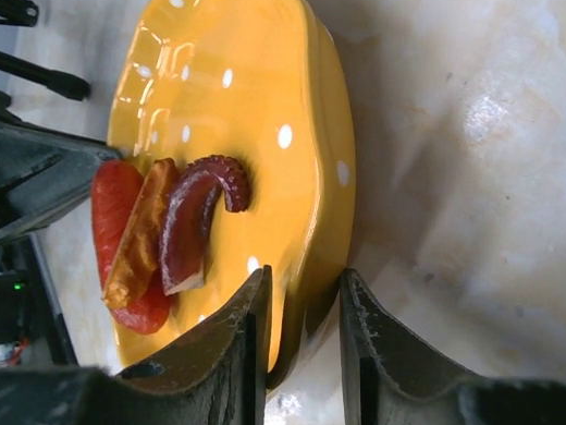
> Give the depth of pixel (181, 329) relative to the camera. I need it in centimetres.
Its depth is about 21.7 centimetres.
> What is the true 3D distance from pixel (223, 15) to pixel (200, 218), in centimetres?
Somewhere around 8.5 centimetres.
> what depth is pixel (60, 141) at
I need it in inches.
The camera is 10.3 inches from pixel (60, 141).
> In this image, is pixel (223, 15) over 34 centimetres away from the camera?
Nope.
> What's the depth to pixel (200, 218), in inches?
Estimated at 7.6 inches.
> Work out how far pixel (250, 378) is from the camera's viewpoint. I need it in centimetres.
It's about 9.8 centimetres away.
